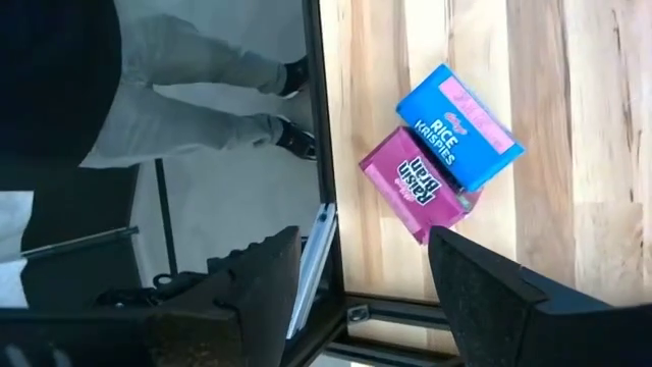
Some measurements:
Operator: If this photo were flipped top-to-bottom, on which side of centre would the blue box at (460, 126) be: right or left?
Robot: Right.
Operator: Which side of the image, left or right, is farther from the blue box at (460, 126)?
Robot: Left.
